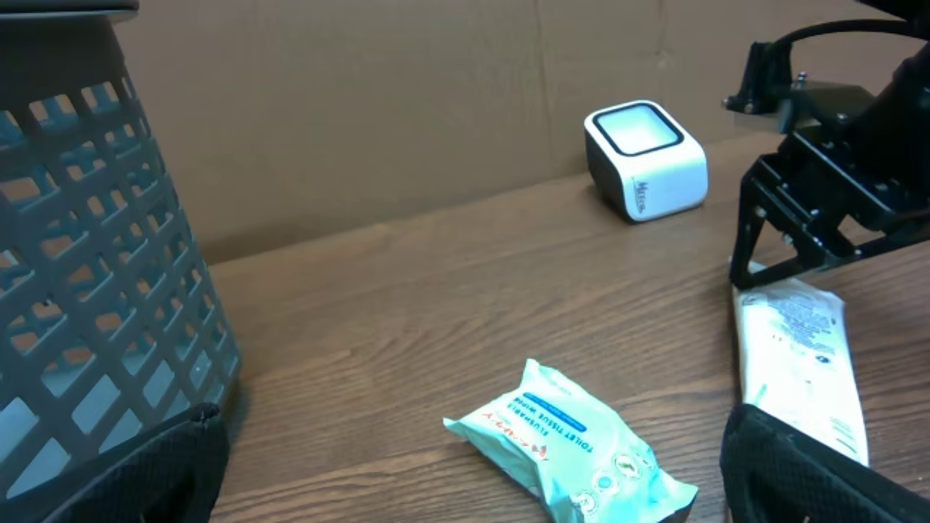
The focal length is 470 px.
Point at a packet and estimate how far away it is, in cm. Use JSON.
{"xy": [554, 436], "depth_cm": 24.8}
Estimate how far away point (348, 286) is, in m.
0.495
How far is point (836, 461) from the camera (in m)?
0.067
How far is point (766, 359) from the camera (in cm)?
26.6
